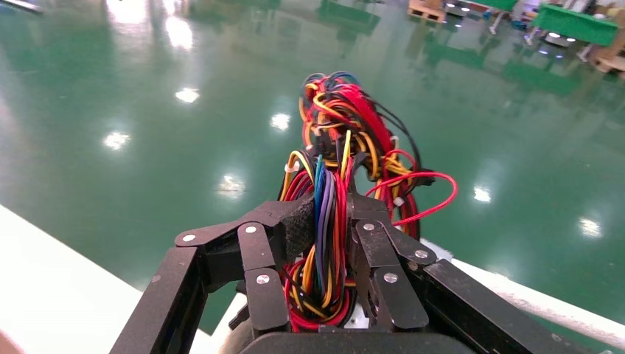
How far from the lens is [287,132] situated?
1888 mm

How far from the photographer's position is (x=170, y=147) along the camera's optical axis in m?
1.617

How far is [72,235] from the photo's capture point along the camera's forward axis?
3.925 ft

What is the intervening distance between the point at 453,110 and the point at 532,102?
0.997 m

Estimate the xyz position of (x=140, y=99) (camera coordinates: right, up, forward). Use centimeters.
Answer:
(-101.3, 47.4, 185.8)

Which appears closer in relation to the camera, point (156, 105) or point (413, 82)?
point (156, 105)

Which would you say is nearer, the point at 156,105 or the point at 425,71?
the point at 156,105

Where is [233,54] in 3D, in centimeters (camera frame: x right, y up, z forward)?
(-62.9, 97.1, 247.5)

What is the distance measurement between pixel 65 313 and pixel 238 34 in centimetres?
275.2

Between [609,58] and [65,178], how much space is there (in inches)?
241.97

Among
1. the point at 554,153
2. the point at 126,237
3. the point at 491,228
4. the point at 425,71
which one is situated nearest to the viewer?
the point at 126,237

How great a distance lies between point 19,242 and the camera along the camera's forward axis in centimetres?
53.2

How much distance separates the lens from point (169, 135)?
1681 mm

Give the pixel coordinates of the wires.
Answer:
[325, 214]

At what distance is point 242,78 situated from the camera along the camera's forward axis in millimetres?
2244

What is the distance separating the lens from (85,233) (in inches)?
47.67

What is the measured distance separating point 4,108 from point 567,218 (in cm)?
311.9

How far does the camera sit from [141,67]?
210.1 cm
